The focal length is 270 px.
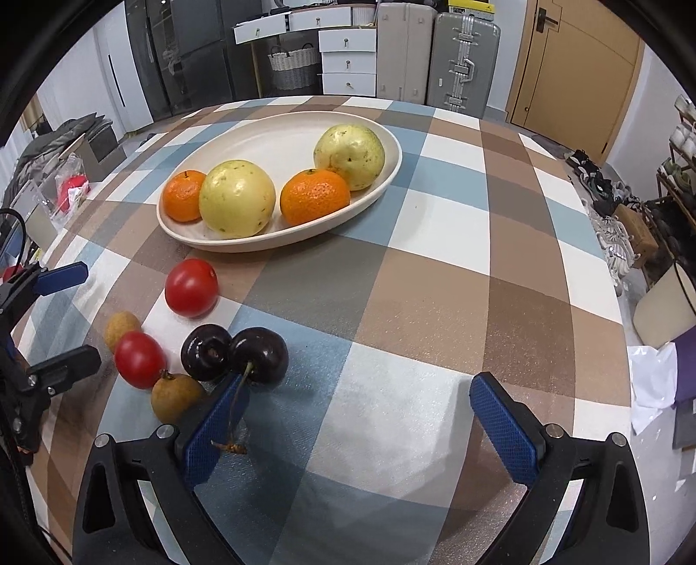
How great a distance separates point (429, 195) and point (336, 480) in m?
0.21

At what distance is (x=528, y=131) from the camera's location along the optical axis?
5.031 feet

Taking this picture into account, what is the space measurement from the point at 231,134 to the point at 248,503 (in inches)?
12.77

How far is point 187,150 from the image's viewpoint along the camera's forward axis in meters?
0.28

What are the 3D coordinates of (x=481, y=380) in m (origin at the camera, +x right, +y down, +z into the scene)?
(0.052, 0.034, 0.104)

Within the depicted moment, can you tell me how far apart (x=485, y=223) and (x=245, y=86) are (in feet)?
7.66

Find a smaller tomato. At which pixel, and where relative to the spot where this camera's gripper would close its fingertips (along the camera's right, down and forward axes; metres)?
(139, 358), offset (-0.119, -0.006, -0.026)

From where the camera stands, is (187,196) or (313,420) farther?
(187,196)

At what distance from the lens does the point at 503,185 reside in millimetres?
222

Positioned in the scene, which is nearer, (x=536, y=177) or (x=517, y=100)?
(x=536, y=177)

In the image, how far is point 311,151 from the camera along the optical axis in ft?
0.77

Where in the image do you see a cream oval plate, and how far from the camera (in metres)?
(270, 134), 0.247 metres

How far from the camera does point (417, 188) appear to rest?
21.0 centimetres

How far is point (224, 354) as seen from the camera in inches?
4.51

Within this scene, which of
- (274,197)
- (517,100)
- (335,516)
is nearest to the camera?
(335,516)

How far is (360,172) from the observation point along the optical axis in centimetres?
16.6

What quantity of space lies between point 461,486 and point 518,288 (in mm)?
128

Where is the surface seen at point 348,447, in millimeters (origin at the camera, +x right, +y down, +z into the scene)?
(-6, 68, 111)

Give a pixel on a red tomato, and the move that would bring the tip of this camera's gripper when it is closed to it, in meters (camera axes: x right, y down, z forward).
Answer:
[191, 287], offset (-0.095, -0.044, -0.003)

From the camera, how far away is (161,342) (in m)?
0.14
